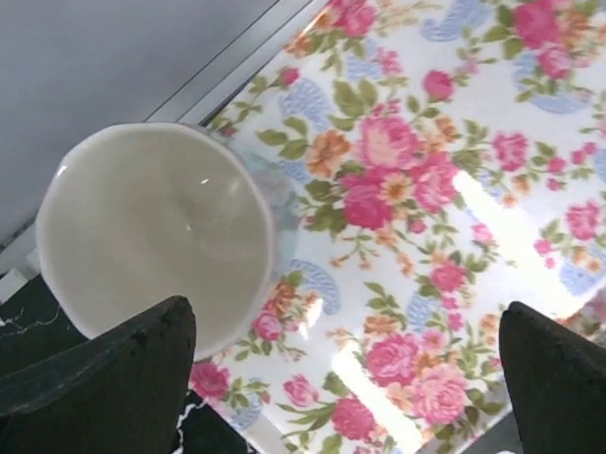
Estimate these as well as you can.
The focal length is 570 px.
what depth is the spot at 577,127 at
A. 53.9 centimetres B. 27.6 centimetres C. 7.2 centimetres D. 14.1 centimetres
B
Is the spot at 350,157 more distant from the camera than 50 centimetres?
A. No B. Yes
A
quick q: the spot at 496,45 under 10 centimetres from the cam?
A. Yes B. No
B
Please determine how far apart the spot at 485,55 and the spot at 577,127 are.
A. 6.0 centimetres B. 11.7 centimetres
A
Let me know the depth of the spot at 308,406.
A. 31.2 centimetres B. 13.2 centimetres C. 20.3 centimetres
A
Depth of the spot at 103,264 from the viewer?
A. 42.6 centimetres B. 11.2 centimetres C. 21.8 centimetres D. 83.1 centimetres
C
